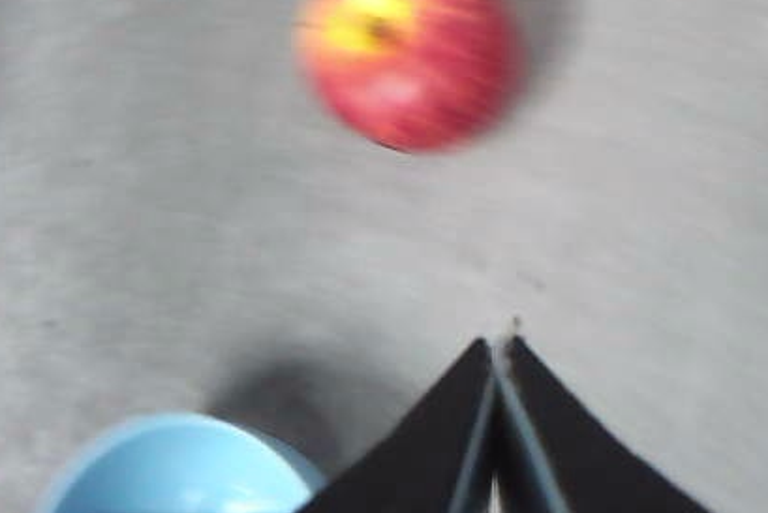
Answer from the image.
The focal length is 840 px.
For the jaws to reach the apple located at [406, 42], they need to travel 0.031 m left, 0.018 m up and 0.166 m forward.
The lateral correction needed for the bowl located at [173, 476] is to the left.
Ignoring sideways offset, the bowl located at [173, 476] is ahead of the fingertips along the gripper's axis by 0.146 m.
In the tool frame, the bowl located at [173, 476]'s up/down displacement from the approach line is 0.143 m down.
